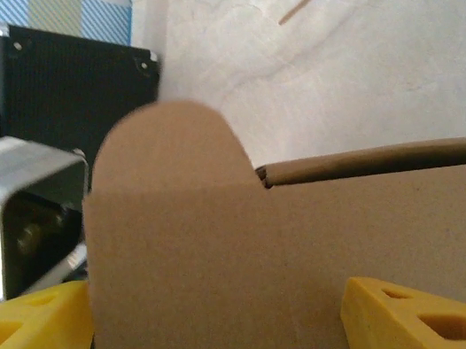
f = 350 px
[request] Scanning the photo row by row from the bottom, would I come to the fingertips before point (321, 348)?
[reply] no
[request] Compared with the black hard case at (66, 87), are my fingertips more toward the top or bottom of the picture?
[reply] bottom
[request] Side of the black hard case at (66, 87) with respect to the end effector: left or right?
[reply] left
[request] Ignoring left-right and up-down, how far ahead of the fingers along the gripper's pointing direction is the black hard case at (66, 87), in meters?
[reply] 0.375 meters
